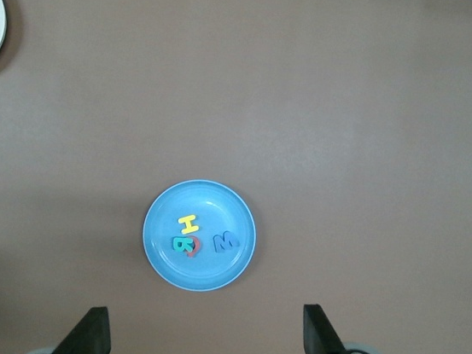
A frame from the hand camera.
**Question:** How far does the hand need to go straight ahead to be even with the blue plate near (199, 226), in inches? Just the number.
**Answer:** 17

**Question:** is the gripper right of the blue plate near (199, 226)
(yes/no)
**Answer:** Yes

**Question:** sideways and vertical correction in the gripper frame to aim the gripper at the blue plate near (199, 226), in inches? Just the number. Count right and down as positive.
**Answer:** (-2, 2)

